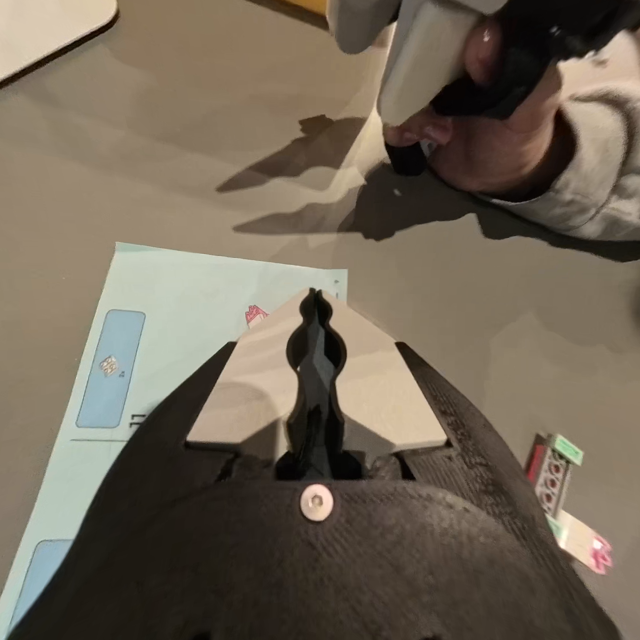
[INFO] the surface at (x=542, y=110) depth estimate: 12.0 centimetres.
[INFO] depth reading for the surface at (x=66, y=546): 10.5 centimetres.
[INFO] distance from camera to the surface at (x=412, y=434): 6.6 centimetres.
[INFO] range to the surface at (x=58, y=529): 10.6 centimetres.
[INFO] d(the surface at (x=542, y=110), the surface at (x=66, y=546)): 27.0 centimetres.
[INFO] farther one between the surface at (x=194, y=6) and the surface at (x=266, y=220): The surface at (x=194, y=6).
